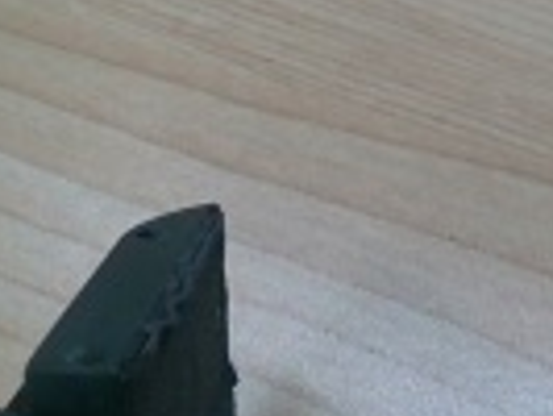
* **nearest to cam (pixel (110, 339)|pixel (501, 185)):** Pixel (110, 339).
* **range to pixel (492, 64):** 5.3 inches.
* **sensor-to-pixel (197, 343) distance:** 3.3 inches.
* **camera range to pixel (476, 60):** 5.4 inches.
